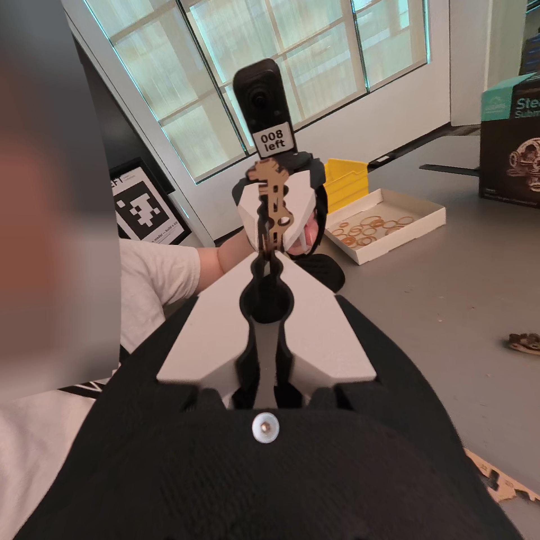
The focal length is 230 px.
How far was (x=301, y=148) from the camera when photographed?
8.693ft

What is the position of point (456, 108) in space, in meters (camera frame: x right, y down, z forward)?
(2.178, -1.885, 2.653)

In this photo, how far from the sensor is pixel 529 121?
0.30 metres

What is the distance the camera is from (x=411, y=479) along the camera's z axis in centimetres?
4.3

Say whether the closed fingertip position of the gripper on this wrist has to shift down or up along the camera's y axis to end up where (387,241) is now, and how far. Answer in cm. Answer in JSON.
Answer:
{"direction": "up", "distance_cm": 3.6}

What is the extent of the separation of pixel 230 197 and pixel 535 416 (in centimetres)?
287.3

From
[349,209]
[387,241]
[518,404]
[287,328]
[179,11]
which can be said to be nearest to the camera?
[287,328]

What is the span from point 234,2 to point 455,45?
7.487 ft

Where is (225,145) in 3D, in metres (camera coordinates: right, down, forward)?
(-0.503, -1.409, 2.571)

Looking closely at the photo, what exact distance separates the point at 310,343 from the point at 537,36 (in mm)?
4038

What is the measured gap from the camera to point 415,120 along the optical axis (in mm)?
2709

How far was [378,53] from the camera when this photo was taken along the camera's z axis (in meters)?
2.41

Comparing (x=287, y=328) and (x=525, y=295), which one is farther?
(x=525, y=295)

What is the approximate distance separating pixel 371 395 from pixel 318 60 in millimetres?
3217

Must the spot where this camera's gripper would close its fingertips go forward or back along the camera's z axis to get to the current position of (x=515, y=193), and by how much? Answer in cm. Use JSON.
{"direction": "forward", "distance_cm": 20.3}

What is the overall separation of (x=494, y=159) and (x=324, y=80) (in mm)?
2803

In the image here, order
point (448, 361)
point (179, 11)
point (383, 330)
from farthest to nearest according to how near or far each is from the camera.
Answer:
point (179, 11)
point (383, 330)
point (448, 361)

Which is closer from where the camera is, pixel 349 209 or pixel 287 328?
pixel 287 328

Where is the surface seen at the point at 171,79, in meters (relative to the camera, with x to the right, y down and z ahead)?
(-0.965, -1.865, 2.217)

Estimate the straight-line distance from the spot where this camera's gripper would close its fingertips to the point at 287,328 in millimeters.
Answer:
82

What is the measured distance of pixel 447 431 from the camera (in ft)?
0.17

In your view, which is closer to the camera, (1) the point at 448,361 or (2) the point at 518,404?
(2) the point at 518,404

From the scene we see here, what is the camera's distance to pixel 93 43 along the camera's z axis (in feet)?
6.44

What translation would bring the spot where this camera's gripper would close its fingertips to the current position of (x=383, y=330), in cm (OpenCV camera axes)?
(14.9, 9.2, 14.2)

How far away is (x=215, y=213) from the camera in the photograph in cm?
282.4

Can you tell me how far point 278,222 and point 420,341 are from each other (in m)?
0.24

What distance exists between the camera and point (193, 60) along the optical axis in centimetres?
218.3
